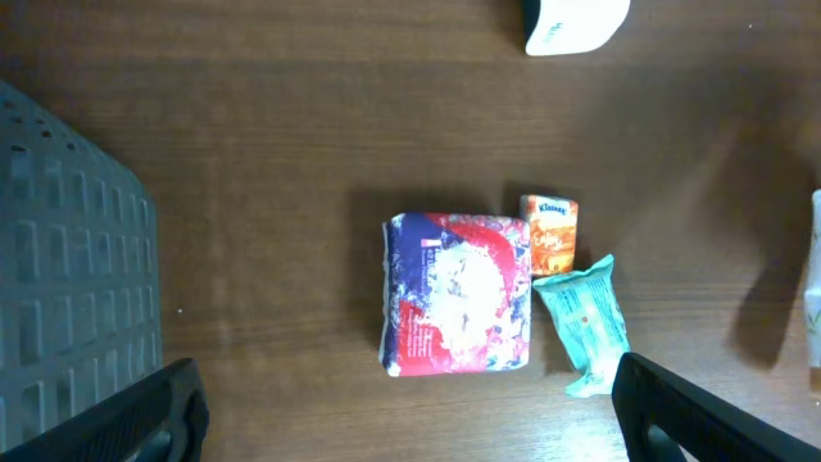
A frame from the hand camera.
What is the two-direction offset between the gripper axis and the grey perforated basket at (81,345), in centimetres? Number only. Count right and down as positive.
[-18.7, 8.8]
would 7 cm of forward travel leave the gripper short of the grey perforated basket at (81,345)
yes
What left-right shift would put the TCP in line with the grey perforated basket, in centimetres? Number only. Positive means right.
-18.7
